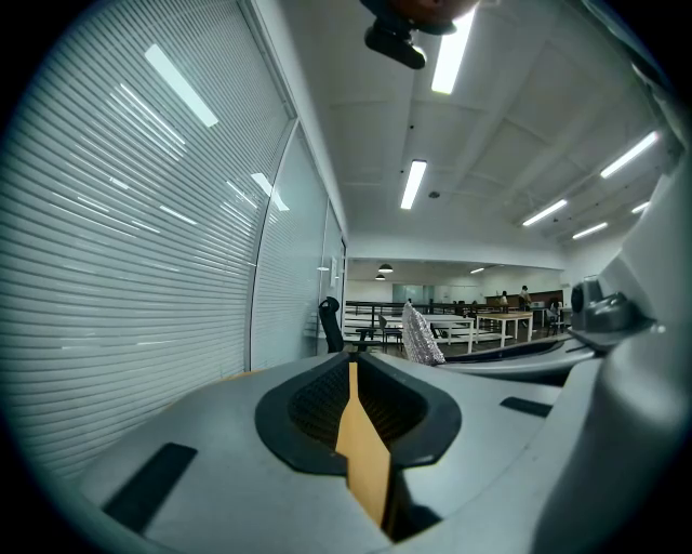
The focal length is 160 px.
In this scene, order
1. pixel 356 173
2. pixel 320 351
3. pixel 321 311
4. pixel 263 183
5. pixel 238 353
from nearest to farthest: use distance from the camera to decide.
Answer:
pixel 238 353 → pixel 263 183 → pixel 321 311 → pixel 320 351 → pixel 356 173

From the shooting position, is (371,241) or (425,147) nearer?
(425,147)

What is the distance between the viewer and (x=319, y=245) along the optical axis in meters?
1.711

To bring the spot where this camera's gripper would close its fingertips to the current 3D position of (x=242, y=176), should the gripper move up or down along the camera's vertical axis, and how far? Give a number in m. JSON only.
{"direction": "up", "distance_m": 0.474}

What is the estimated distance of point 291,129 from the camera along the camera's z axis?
0.826m

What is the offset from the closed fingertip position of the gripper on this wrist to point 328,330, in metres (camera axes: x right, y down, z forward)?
(-0.186, 0.436, 1.312)

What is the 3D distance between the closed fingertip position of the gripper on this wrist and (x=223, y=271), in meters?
0.635

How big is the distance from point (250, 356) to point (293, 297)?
1.798 feet

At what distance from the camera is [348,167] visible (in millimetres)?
2450

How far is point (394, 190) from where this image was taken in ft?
9.551

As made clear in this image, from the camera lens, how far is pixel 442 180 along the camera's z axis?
2.587m

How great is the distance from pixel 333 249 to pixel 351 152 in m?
1.564

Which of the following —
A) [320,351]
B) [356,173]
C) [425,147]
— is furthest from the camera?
[356,173]

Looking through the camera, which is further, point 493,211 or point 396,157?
point 493,211

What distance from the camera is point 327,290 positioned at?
6.831 ft

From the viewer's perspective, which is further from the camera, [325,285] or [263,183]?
[325,285]

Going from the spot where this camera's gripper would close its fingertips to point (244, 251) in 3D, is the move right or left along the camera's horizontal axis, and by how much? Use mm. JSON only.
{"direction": "left", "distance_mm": 456}

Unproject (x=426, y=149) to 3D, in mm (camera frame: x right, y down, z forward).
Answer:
(1245, -2007, 2061)

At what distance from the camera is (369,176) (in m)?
2.645

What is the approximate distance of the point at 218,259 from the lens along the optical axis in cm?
50.2

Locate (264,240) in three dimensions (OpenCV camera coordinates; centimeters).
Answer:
(-42.8, -18.2, 77.5)

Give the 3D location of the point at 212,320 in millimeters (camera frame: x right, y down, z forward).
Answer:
(-482, 159, 473)

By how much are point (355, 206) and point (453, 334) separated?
3750mm

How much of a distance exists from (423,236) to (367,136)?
2.452m

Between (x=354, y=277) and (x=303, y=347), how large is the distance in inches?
117.67

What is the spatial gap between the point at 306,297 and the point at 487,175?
371.0 centimetres

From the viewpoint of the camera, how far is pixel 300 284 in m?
1.256
